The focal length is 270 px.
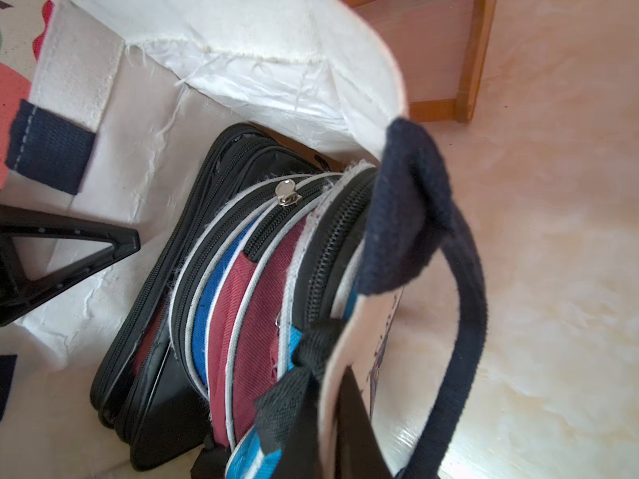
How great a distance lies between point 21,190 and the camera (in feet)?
0.50

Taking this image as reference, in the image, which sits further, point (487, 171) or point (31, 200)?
point (487, 171)

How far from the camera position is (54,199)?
161 millimetres

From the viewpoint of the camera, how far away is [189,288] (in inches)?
6.50

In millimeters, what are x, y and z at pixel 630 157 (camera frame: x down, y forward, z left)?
(-61, 205, -250)

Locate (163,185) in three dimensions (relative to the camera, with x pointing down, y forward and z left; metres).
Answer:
(-0.038, 0.203, 0.116)

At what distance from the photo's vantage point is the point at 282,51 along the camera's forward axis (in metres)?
0.10

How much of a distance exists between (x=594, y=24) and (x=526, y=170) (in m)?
0.13

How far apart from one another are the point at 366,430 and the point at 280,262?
85mm

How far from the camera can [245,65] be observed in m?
0.12

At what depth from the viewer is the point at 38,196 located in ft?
0.51

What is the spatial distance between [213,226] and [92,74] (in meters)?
0.11

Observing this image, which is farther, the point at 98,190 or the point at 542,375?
the point at 542,375

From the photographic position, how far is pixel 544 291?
224mm

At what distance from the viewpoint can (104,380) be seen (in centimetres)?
22.5

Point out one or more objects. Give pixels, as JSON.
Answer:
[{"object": "navy strap", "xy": [411, 206]}]

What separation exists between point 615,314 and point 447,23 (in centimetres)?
32.3

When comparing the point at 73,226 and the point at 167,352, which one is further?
the point at 167,352
